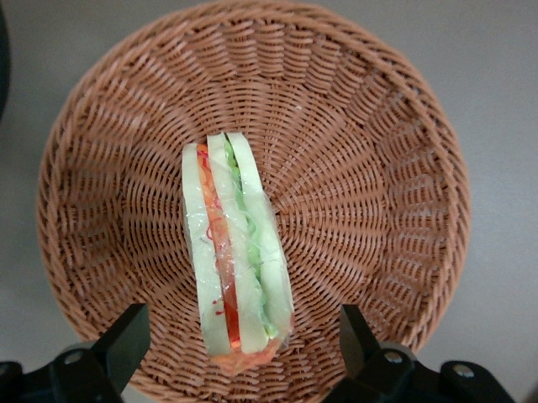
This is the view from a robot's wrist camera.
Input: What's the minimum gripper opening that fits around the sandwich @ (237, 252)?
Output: about 50 mm
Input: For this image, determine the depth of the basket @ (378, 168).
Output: about 258 mm
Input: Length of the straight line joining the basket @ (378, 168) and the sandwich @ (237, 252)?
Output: about 142 mm
